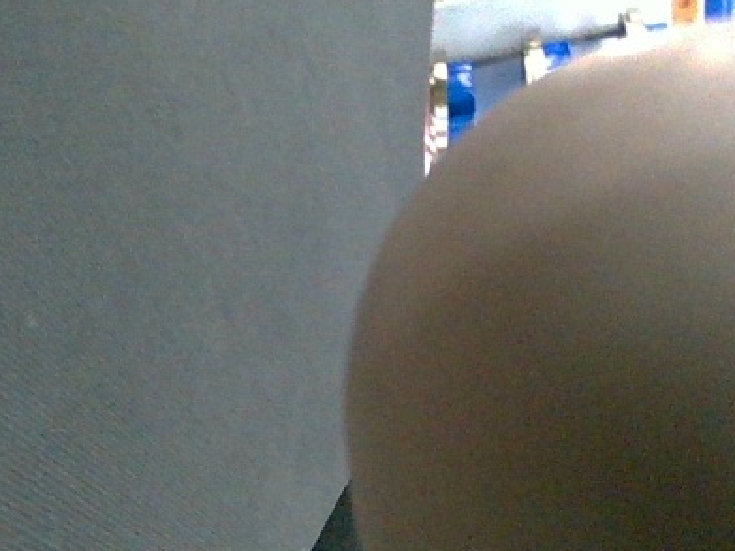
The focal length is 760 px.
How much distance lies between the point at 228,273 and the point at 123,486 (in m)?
0.136

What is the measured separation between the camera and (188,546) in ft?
1.010

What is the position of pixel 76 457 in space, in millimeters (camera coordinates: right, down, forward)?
(-97, 61, 253)

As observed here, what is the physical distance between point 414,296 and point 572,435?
0.019 meters

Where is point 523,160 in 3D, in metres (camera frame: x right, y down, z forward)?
(0.014, -0.010, 0.068)

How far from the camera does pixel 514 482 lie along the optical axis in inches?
2.54

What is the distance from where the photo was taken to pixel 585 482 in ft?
0.200

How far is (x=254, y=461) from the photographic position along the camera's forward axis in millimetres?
376

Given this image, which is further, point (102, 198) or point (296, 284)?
point (296, 284)

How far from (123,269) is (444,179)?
24.6 centimetres

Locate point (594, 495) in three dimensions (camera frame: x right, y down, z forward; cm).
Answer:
(1.8, 1.8, 6.1)

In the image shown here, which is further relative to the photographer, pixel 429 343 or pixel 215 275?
pixel 215 275

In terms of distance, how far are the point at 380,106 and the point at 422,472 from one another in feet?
2.362

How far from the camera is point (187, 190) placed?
1.174 feet

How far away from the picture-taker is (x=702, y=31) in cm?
7.2

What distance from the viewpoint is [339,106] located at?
2.075ft

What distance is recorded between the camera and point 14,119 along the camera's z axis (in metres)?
0.253

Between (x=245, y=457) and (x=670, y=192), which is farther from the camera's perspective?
(x=245, y=457)

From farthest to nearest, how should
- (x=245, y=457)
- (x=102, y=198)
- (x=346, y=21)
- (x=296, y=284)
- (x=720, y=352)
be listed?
(x=346, y=21) > (x=296, y=284) > (x=245, y=457) > (x=102, y=198) > (x=720, y=352)

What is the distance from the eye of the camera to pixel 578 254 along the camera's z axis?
0.062 metres

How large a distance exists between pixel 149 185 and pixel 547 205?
0.285 metres

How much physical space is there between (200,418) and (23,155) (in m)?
0.137

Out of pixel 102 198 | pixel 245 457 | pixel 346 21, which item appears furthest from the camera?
pixel 346 21
